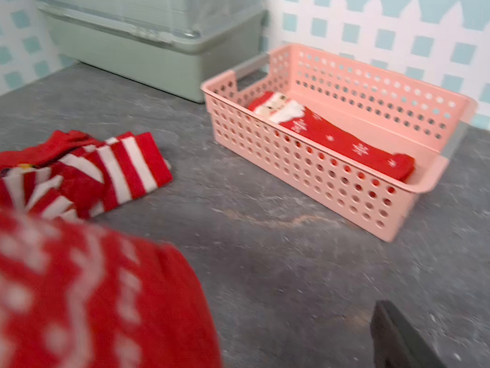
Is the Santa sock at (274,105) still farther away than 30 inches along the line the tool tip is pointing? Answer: nope
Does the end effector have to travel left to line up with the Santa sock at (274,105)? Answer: nope
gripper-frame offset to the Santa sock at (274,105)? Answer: right 0.6 inches, then down 2.6 inches, then forward 16.4 inches
